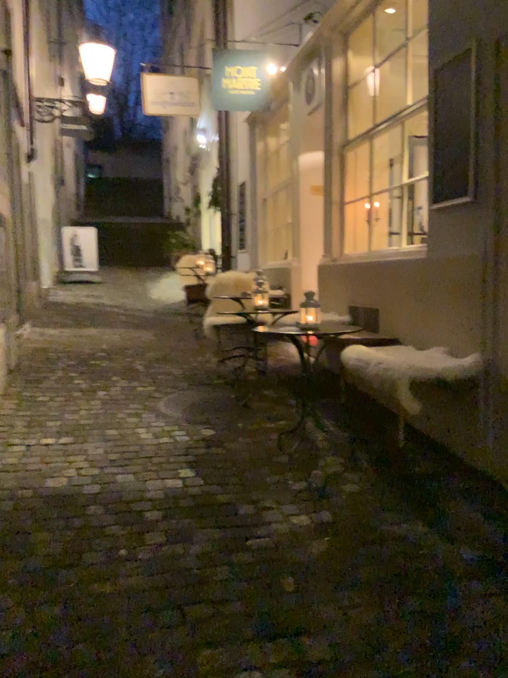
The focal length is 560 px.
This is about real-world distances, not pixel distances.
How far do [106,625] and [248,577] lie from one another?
55 centimetres

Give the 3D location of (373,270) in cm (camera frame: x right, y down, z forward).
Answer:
(88, -45, 415)

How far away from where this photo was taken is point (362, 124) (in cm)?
467

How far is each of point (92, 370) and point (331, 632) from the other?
3464mm

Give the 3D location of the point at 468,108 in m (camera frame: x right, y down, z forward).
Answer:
(1.11, -1.15, 2.91)

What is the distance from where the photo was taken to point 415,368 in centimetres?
296

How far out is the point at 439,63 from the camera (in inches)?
124

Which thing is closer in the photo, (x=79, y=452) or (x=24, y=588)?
(x=24, y=588)

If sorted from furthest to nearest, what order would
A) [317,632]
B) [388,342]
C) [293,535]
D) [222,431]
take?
[388,342] → [222,431] → [293,535] → [317,632]

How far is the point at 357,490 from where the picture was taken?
2.81 m

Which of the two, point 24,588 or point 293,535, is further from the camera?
point 293,535

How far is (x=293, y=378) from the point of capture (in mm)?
4750

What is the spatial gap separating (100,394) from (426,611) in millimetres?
2933

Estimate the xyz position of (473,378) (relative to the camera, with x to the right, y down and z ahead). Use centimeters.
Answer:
(113, 24, 290)

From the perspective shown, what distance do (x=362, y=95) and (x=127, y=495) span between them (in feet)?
12.1

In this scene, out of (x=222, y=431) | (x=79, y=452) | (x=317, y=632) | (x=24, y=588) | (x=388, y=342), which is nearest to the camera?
(x=317, y=632)

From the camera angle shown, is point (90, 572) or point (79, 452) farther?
point (79, 452)

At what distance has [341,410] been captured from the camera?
392 centimetres

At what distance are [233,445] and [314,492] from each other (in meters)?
0.75

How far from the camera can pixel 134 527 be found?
2.42 meters

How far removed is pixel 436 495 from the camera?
2711 mm

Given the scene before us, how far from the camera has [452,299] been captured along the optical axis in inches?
124

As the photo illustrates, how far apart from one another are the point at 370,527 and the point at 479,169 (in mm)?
1837
